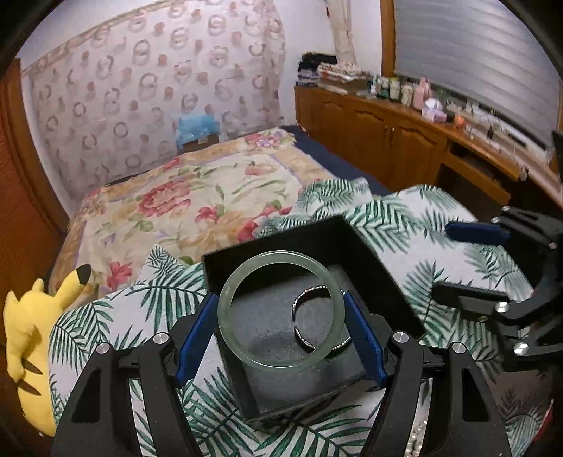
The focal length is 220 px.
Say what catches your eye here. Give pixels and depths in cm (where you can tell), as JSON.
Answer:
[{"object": "jade bangle", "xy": [280, 311]}, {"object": "silver cuff", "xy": [309, 320], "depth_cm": 17.2}, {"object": "black box", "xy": [368, 253], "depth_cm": 16.4}]

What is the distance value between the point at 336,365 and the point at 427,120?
4.263ft

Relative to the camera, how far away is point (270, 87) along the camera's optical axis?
1.62 m

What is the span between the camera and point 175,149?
164.0 centimetres

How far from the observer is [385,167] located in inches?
50.84

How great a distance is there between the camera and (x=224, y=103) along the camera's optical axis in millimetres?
1585

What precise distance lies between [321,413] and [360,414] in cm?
3.3

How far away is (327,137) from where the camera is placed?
170.5 cm

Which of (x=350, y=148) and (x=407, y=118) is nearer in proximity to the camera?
(x=407, y=118)

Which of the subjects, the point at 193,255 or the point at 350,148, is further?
the point at 350,148

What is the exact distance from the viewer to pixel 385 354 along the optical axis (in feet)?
0.22

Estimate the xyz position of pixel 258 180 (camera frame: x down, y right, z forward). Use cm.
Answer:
(-24.6, -9.6, 88.2)

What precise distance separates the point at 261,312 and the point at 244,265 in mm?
75

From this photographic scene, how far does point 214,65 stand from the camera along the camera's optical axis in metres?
1.31

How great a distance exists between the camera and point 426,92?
2.965 ft

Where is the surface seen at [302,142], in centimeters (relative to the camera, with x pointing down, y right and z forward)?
(-55.4, 11.7, 115.6)

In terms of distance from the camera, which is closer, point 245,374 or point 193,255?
point 245,374

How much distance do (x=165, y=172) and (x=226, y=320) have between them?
1.16 meters
